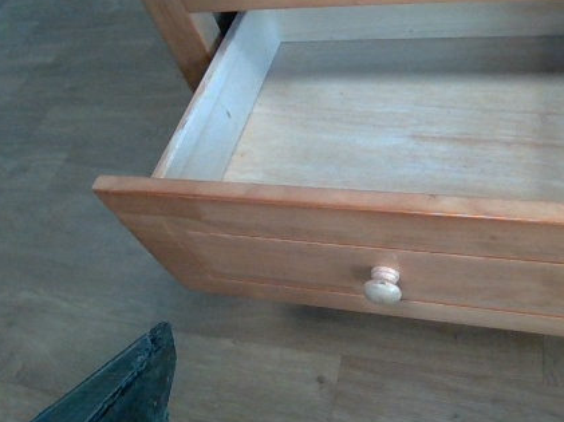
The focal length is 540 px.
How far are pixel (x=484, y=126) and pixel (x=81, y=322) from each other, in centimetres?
Around 64.4 centimetres
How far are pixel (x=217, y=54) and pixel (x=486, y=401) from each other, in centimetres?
Around 46.4 centimetres
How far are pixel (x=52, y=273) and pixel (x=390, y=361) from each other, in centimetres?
Around 55.9 centimetres
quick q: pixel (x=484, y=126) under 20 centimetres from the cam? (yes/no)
No
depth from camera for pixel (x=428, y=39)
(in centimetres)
Around 50.5 centimetres
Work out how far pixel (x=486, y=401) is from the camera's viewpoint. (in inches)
Around 22.7 inches
